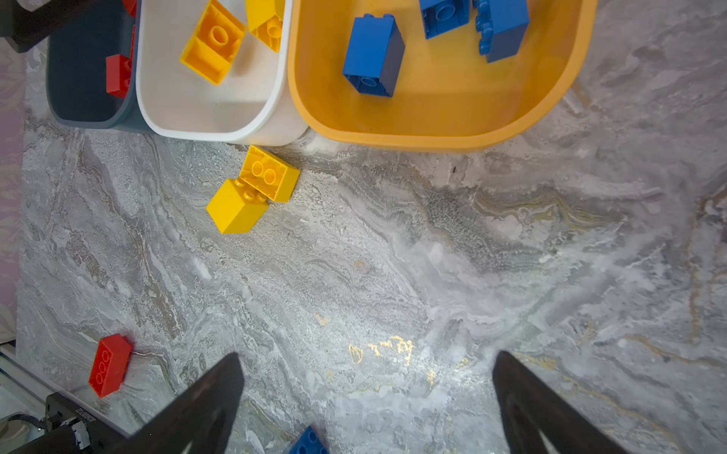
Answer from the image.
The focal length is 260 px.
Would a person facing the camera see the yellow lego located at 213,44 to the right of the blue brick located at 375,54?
Yes

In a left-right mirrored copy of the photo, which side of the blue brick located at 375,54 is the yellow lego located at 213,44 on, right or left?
Right

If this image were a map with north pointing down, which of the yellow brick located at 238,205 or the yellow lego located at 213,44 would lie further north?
The yellow brick

